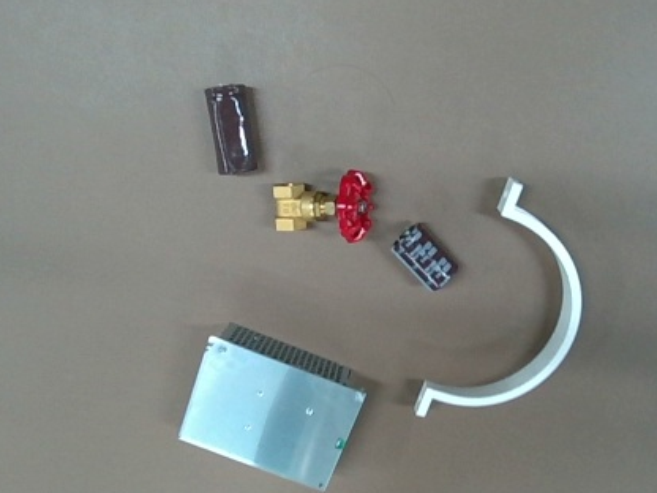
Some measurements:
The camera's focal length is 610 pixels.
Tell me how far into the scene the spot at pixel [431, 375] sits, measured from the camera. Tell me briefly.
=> The depth of the spot at pixel [431, 375] is 19.8 inches.
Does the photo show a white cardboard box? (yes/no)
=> no
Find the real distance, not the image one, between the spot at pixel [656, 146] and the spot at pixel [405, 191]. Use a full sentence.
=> The distance of the spot at pixel [656, 146] from the spot at pixel [405, 191] is about 7.3 inches.
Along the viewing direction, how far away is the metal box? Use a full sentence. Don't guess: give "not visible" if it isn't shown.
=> From the viewpoint of this photo, the metal box is 19.0 inches away.
